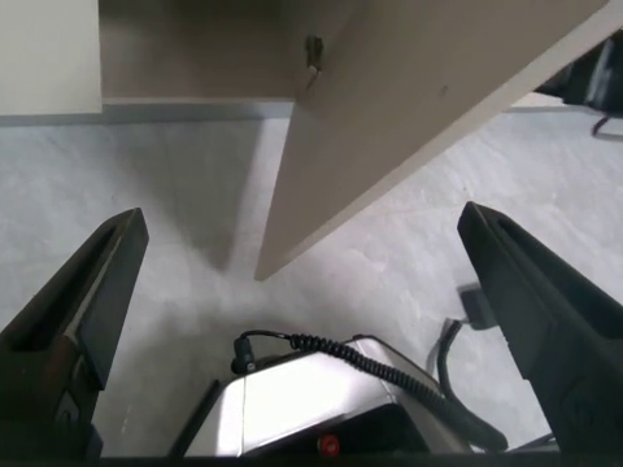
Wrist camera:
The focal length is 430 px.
Q1. Which is the far one, point 265,430 or point 53,135?
A1. Point 53,135

Q2. Camera-to-point 537,423 range?
A2. 39.4 inches

Q3. Along the viewing direction, how far away is point 526,178?
A3. 50.6 inches

Q4. Distance of point 265,430 relative to point 53,135?
A4. 24.8 inches

Q5. how far between point 537,423 and point 526,178
A5. 26.4 inches

Q6. Point 182,78 to point 164,370, how far?
A6. 20.2 inches

